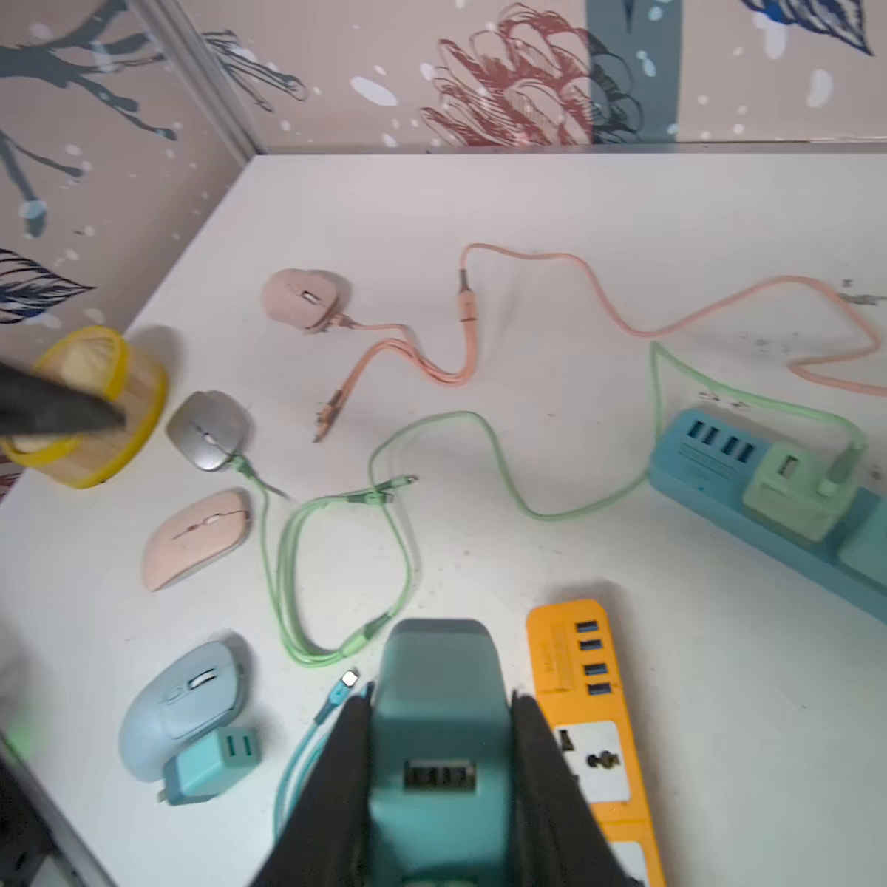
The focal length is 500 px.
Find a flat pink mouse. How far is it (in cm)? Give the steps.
Position in the image: (195, 538)
Opposite edges: (141, 566), (249, 506)
Size in pixels = sqrt((249 - 141)**2 + (566 - 506)**2) = 124 px
Physical size ~ 11.7 cm
Distance = focal length * physical size / size in pixels = 500 * 11.7 / 124 = 47.2 cm
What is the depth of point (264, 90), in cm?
70.9
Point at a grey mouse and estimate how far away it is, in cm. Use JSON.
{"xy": [208, 429], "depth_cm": 49.7}
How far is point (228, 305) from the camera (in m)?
0.615
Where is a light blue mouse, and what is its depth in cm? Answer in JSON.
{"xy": [184, 717], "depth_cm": 36.0}
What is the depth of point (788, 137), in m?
0.464
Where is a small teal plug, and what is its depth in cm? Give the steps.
Position in the image: (214, 764)
Opposite edges: (195, 742), (227, 790)
Size in pixels = sqrt((227 - 195)**2 + (790 - 742)**2) = 58 px
Physical size ~ 3.9 cm
Distance = focal length * physical size / size in pixels = 500 * 3.9 / 58 = 33.6 cm
